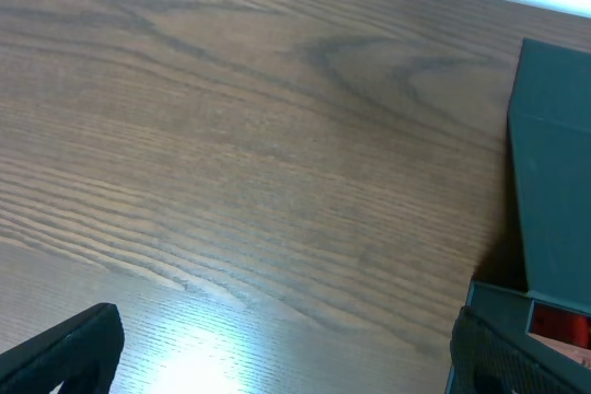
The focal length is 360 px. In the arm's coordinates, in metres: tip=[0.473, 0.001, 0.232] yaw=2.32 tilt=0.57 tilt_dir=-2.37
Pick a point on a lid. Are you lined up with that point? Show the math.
Lid: at (571, 164)
Spot straight below the gripper: (285, 264)
Gap right in the image ≈ 0.254 m
Gap up in the image ≈ 0.091 m
Image right, in the arm's axes = (cos(yaw), sin(yaw)) = (cos(2.32), sin(2.32)) = (-0.681, 0.732)
Image up, in the arm's axes = (-sin(yaw), cos(yaw)) = (-0.732, -0.681)
Move = gap right × image right + gap up × image up = 0.254 × (-0.681, 0.732) + 0.091 × (-0.732, -0.681) = (-0.240, 0.124) m
New position = tip + move = (0.473, 0.001) + (-0.240, 0.124) = (0.233, 0.125) m
Length of the move = √((-0.240)² + 0.124²) = 0.270 m
Lined up (within 0.02 m)? 0.270 ≥ 0.02, so no
